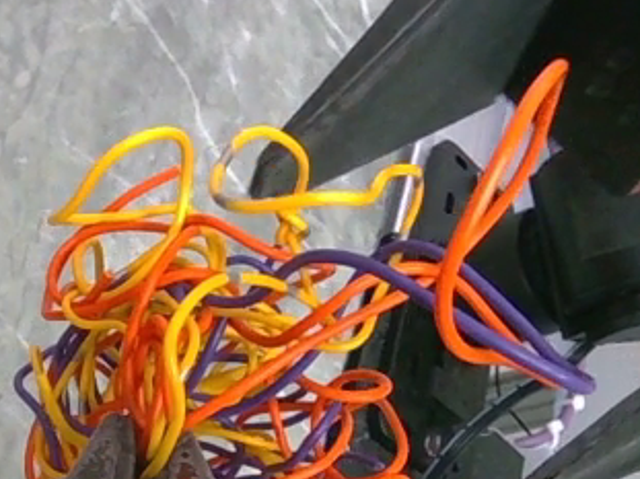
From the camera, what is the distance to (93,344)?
5.65 inches

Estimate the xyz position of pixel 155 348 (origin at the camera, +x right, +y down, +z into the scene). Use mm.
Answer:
(-25, 17, 134)

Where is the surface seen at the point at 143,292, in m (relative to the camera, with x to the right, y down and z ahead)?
(-0.029, 0.009, 0.142)

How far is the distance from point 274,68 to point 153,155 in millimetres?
107

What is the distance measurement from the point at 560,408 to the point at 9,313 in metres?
0.339

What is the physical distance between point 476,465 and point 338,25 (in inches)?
9.91

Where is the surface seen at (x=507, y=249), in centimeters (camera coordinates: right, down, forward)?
(8.6, 0.6, 43.8)

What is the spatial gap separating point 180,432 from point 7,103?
250 mm

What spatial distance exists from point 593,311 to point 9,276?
0.245 metres

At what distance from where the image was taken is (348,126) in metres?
0.177

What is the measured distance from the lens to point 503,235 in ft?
1.464

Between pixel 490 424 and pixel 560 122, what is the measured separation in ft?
0.947

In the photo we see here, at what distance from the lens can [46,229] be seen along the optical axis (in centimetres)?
33.2

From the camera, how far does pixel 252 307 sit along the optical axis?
0.153 meters

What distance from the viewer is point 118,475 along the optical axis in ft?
0.355

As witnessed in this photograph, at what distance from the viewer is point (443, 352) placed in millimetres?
456

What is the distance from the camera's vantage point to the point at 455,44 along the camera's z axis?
7.27 inches

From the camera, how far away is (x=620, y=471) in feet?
0.493
